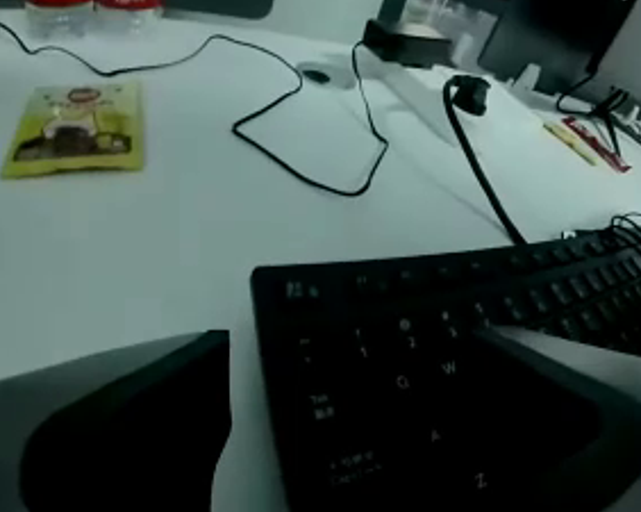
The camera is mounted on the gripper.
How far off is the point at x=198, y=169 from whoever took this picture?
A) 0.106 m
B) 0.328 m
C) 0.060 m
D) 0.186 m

D)

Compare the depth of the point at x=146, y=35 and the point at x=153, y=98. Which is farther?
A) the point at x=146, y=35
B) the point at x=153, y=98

A)

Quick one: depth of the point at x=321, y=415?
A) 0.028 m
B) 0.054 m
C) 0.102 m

C)

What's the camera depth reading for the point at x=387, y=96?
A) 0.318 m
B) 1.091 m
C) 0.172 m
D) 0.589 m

A)

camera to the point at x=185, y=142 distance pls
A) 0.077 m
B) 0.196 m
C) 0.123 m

B)

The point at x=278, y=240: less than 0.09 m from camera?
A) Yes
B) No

B)

